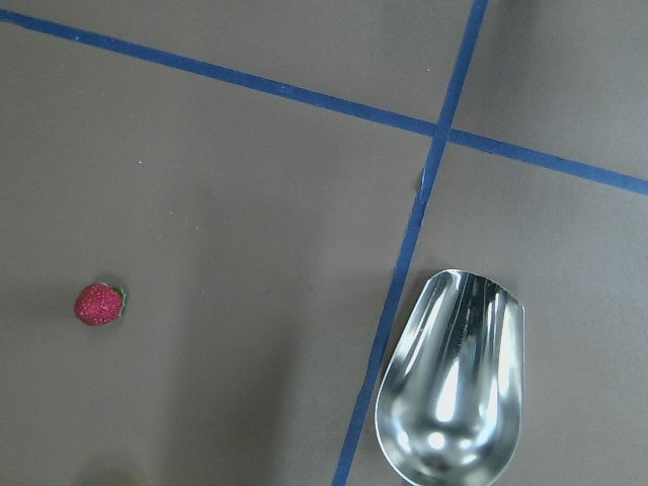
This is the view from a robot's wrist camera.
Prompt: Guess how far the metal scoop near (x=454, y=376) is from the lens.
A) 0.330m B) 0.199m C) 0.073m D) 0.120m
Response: A

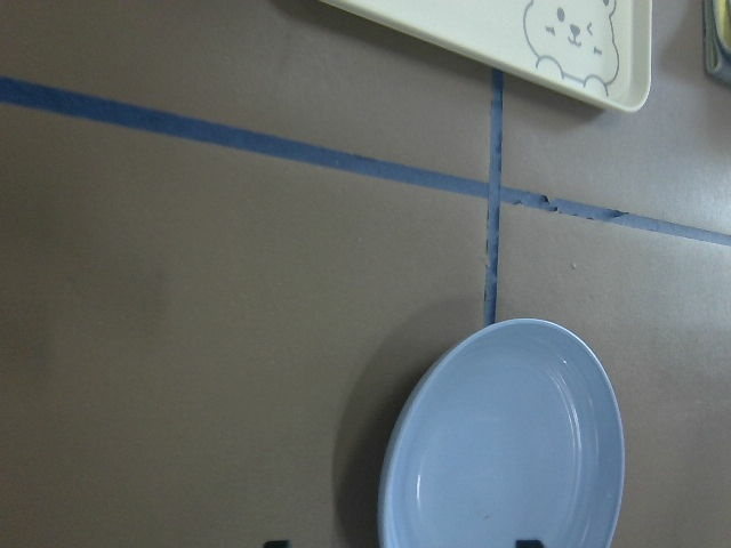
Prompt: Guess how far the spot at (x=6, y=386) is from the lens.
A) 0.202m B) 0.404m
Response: A

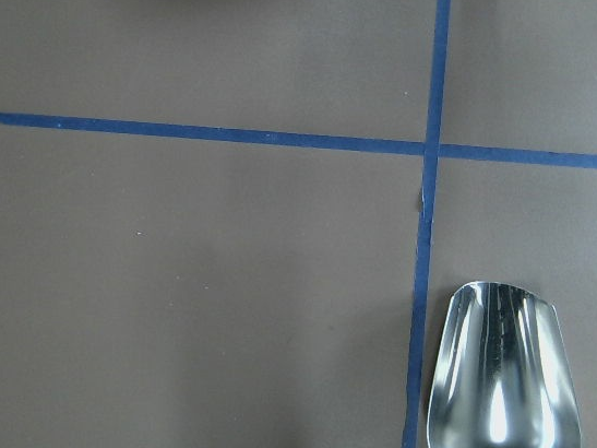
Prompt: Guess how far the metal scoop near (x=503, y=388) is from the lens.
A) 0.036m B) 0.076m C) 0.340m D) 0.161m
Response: C

